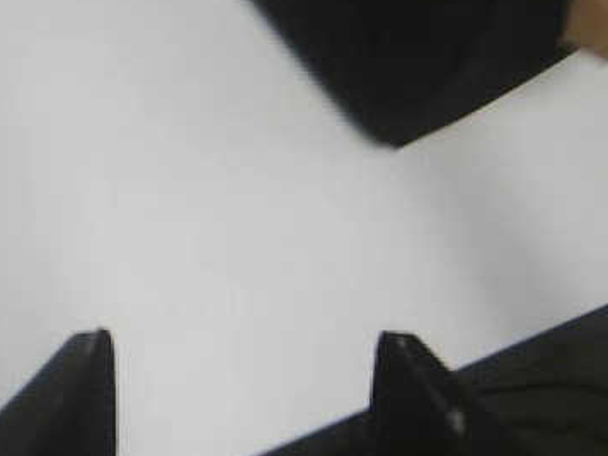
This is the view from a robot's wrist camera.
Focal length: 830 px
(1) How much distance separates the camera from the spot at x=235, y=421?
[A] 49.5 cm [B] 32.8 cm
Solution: [B]
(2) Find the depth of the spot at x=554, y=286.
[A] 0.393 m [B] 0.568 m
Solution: [A]
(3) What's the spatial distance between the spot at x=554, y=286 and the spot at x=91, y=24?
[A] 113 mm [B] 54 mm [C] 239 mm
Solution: [C]
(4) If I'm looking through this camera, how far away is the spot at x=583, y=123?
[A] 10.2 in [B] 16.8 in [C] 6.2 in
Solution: [B]
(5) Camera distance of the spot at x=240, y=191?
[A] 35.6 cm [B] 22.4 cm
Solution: [A]
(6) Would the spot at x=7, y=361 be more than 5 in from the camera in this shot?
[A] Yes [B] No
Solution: [A]
